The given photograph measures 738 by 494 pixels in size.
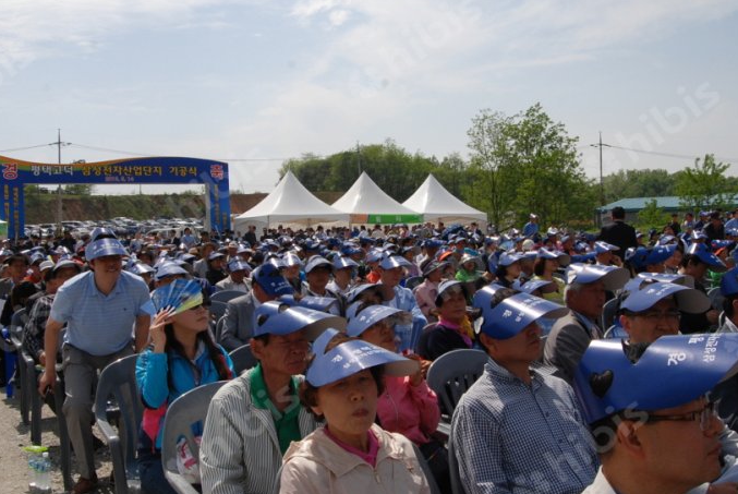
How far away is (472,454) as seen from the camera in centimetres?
282

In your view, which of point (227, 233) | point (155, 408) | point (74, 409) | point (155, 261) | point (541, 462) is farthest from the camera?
point (227, 233)

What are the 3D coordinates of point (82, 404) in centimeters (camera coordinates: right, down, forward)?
(-208, 113, 482)

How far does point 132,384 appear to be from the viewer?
4.30m

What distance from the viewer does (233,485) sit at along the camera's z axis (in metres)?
2.76

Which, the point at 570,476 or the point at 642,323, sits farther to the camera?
the point at 642,323

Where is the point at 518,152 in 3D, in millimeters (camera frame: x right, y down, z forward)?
(7715, -4897, 33377)

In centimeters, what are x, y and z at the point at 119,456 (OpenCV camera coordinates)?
(-141, 118, 376)

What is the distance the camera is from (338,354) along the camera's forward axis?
2315 mm

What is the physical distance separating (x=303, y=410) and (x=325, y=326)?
392mm

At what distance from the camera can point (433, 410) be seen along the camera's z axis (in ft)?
11.6

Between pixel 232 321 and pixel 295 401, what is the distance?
3640mm

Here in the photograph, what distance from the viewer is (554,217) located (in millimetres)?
31747

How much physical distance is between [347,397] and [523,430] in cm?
95

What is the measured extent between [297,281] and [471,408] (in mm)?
5997

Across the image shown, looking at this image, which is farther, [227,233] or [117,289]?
[227,233]

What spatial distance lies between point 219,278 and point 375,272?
14.8 ft

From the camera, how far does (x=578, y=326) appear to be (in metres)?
4.06

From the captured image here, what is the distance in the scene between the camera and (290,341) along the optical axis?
2.99 m

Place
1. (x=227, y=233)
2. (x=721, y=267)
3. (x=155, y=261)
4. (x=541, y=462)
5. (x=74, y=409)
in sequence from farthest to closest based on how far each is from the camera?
(x=227, y=233)
(x=155, y=261)
(x=721, y=267)
(x=74, y=409)
(x=541, y=462)

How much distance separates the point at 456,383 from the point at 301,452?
82.1 inches

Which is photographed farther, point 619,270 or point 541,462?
point 619,270

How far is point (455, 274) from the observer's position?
8680 millimetres
